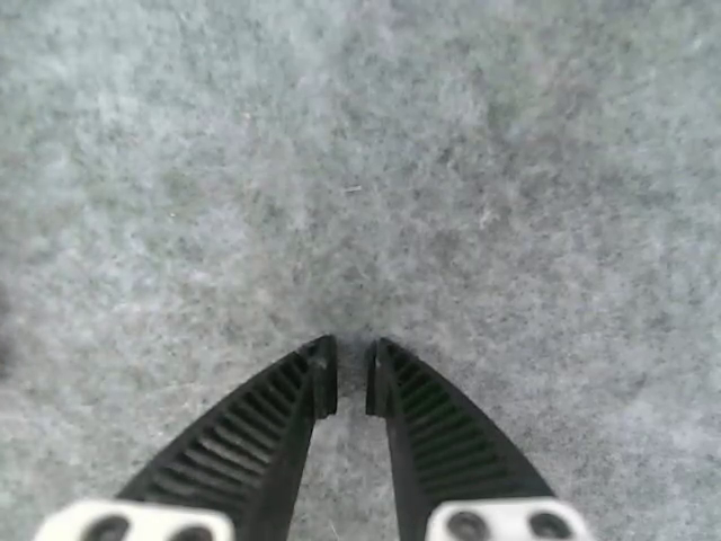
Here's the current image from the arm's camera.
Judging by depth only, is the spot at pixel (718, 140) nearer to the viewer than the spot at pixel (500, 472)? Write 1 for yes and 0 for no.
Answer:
0
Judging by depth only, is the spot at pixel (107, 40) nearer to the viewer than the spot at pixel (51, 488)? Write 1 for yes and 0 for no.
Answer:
1
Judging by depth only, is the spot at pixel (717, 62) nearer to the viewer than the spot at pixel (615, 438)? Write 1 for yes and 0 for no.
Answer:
1
